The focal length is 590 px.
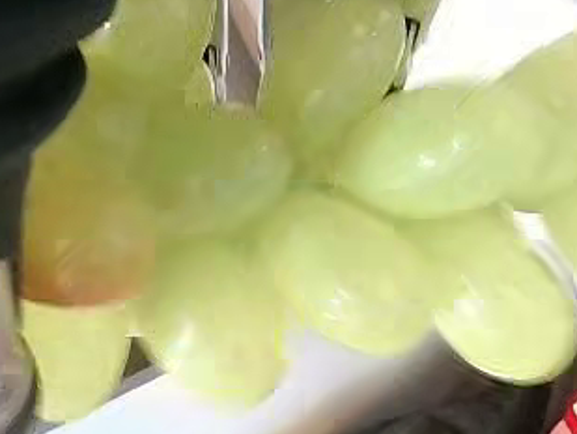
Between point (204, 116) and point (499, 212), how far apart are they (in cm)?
4.9

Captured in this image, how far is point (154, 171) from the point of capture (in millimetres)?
91

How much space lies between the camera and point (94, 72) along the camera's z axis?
9.7 centimetres

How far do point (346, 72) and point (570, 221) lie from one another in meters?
0.042

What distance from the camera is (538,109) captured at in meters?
0.087

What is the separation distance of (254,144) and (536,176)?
0.138 ft

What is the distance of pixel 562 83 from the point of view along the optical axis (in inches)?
3.41

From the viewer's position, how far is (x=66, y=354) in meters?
0.097

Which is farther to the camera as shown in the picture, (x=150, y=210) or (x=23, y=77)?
(x=150, y=210)

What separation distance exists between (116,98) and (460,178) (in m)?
0.055

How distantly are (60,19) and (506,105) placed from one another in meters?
0.063

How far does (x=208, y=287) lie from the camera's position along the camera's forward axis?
0.310ft

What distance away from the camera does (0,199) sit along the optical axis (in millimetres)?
64

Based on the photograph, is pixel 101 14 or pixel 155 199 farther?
pixel 155 199

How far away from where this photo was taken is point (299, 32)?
106mm

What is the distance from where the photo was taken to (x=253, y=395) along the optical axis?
0.314 ft

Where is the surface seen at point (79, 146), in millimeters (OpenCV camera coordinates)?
(-32, -11, 90)

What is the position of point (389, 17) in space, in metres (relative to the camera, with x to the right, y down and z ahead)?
(0.017, -0.034, 0.105)

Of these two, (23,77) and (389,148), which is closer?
(23,77)

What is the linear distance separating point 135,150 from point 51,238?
0.018 metres

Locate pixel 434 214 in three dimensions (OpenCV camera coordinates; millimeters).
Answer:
(23, 0, 96)
